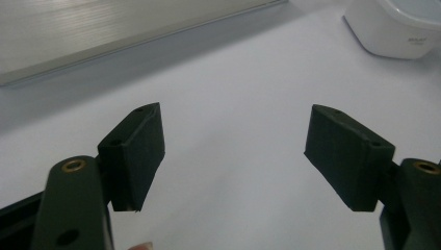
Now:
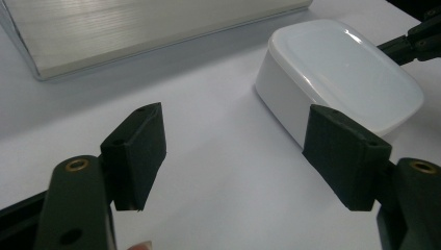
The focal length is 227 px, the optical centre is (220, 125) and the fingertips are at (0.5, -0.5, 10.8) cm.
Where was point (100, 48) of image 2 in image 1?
[66, 49]
